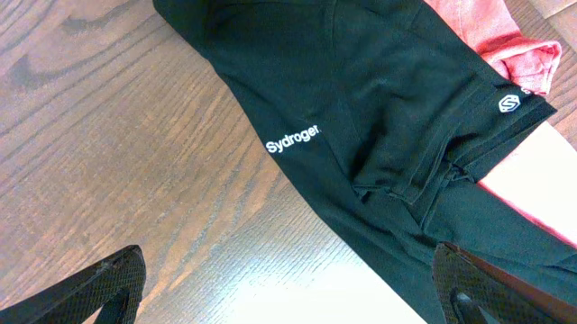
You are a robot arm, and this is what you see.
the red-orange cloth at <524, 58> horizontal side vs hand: right
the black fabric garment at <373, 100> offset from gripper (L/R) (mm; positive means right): 88
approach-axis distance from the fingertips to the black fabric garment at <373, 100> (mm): 224
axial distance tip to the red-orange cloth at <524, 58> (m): 0.23
